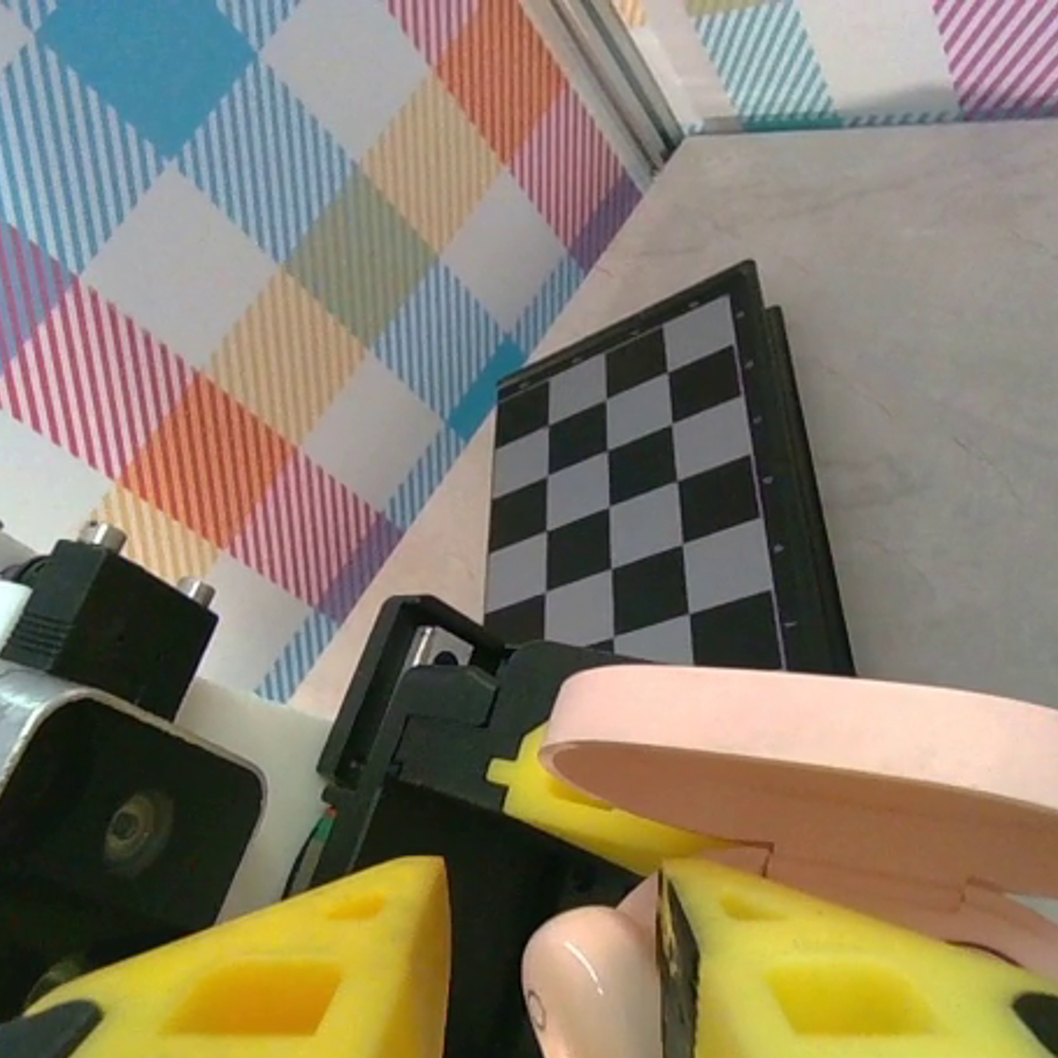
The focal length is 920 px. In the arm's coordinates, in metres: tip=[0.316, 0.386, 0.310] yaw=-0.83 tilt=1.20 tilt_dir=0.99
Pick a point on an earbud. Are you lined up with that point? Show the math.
Earbud: pixel (589, 977)
Spot straight below the gripper: (641, 950)
Gap right in the image ≈ -0.006 m
Gap up in the image ≈ -0.002 m
Image right, in the arm's axes = (cos(yaw), sin(yaw)) = (cos(-0.83), sin(-0.83)) = (0.675, -0.738)
Image up, in the arm's axes = (-sin(yaw), cos(yaw)) = (0.738, 0.675)
Move = gap right * image right + gap up * image up = -0.006 * (0.675, -0.738) + (-0.002) * (0.738, 0.675) = (-0.006, 0.003) m
New position = tip + move = (0.316, 0.386) + (-0.006, 0.003) = (0.310, 0.389) m
Distance to move = sqrt((-0.006)^2 + 0.003^2) = 0.007 m
Lined up (within 0.02 m)? 0.007 < 0.02, so yes
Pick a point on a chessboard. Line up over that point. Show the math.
Chessboard: pixel (656, 524)
Spot straight below the gripper: (641, 950)
Gap right in the image ≈ -0.089 m
Gap up in the image ≈ 0.270 m
Image right, in the arm's axes = (cos(yaw), sin(yaw)) = (cos(-0.83), sin(-0.83)) = (0.675, -0.738)
Image up, in the arm's axes = (-sin(yaw), cos(yaw)) = (0.738, 0.675)
Move = gap right * image right + gap up * image up = -0.089 * (0.675, -0.738) + 0.270 * (0.738, 0.675) = (0.139, 0.248) m
New position = tip + move = (0.316, 0.386) + (0.139, 0.248) = (0.455, 0.634) m
Distance to move = sqrt(0.139^2 + 0.248^2) = 0.284 m
Lined up already (within 0.02 m)? 0.284 >= 0.02, so no
